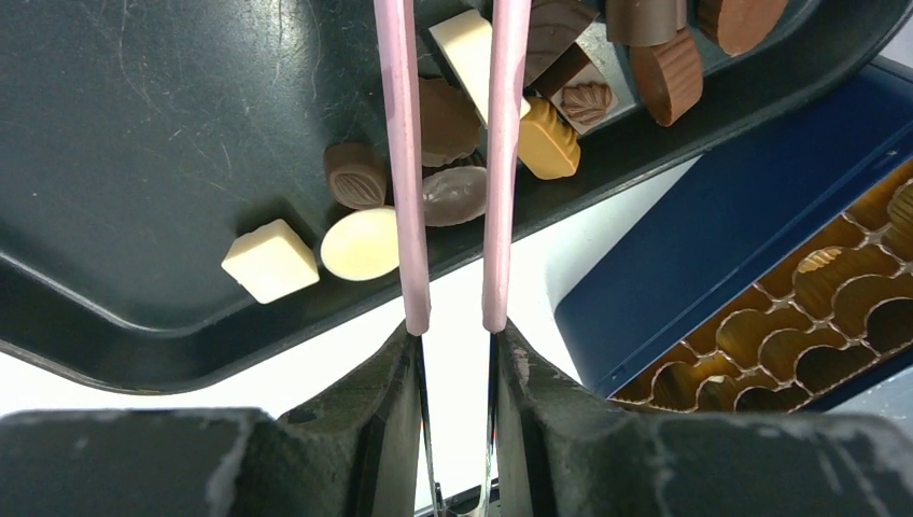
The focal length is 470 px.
To hide the part of the dark tray at (179, 102), which half of the photo should you cover, the left or right? Answer: left
The gold compartment liner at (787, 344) sits toward which compass direction, west or east, if this photo was taken with the camera level and looking south? Answer: west
